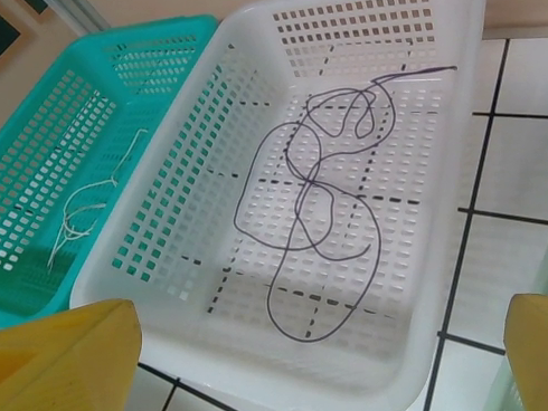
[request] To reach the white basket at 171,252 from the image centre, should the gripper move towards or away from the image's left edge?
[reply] Towards.
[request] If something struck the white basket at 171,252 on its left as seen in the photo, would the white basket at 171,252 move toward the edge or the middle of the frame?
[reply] The middle.
